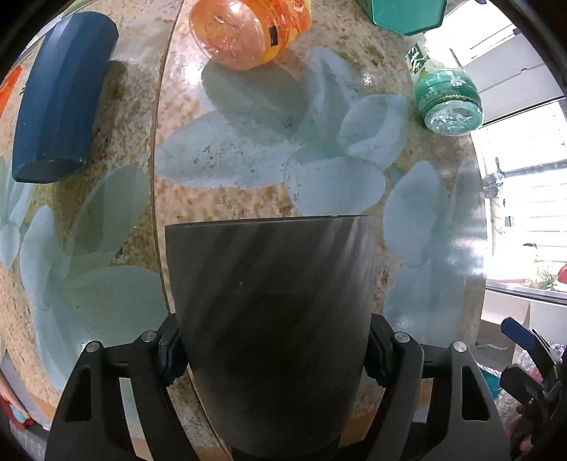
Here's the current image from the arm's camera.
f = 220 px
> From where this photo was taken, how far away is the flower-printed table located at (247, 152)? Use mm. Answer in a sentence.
The camera sees the flower-printed table located at (247, 152) at a depth of 122 mm.
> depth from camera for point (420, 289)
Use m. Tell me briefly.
The depth of point (420, 289) is 0.148 m.
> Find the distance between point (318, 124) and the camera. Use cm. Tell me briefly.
Point (318, 124) appears at a camera distance of 13.0 cm.
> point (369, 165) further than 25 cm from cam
No.
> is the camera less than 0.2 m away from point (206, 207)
Yes.
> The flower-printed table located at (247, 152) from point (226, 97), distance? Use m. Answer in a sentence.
The vector from the flower-printed table located at (247, 152) to point (226, 97) has a length of 0.044 m.
